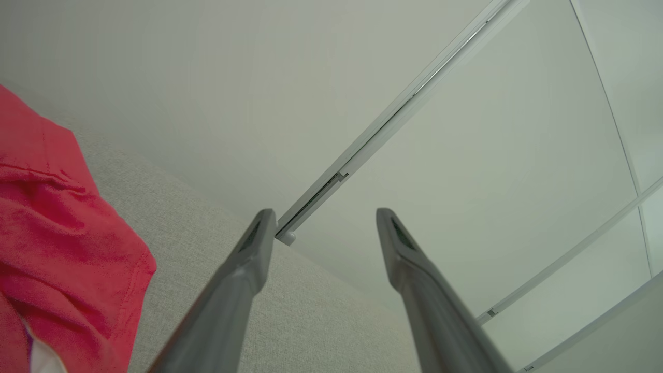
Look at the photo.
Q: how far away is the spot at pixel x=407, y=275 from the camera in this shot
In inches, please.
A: roughly 3.0 inches
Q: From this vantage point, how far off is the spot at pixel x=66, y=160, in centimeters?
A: roughly 17.1 centimeters
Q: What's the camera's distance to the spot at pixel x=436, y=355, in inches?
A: roughly 2.2 inches
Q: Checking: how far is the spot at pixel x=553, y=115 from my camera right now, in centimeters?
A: roughly 78.4 centimeters
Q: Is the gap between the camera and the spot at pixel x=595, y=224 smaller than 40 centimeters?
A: no
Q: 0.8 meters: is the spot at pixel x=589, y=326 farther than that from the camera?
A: yes
